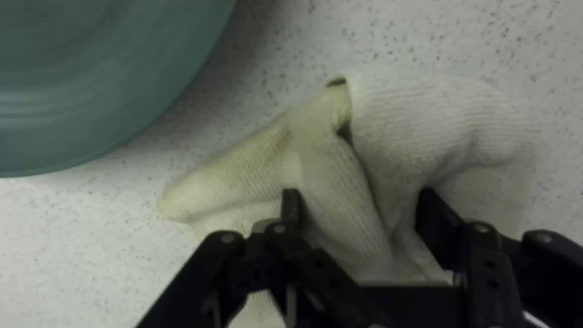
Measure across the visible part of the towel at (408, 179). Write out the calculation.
Real size: about 13.8 cm
Edges: (226, 153), (530, 197)
Apparent size = sqrt((530 - 226)^2 + (197 - 153)^2) = 307 px
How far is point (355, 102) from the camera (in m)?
0.12
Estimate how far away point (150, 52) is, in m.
0.13
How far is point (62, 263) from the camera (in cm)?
21.1
